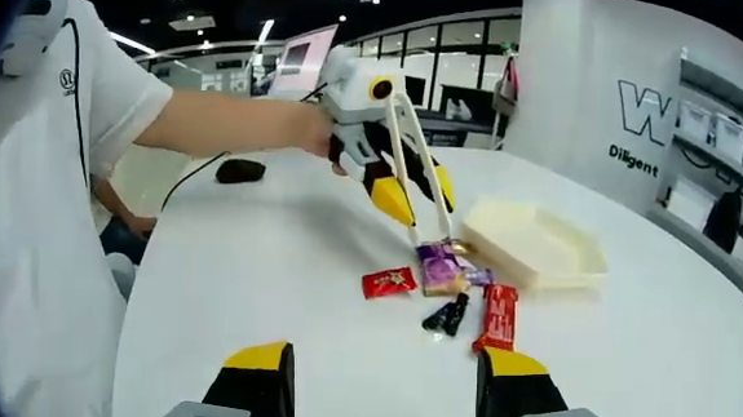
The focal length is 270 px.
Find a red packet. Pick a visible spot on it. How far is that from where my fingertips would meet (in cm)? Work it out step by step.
Where the fingertips would meet: pixel (404, 337), depth: about 12.8 cm
Red packet: pixel (394, 280), depth: about 23.4 cm
Ahead = object depth - fingertip depth = 23.4 - 12.8 = 10.6 cm
Right of the fingertips: about 0.0 cm
Down from the fingertips: about -0.7 cm
Distance = sqrt(ahead^2 + right^2 + down^2) = sqrt(10.6^2 + 0.0^2 + (-0.7)^2) = 10.6 cm
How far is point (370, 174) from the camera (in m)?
0.238
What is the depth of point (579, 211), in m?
0.519
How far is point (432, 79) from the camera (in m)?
3.864
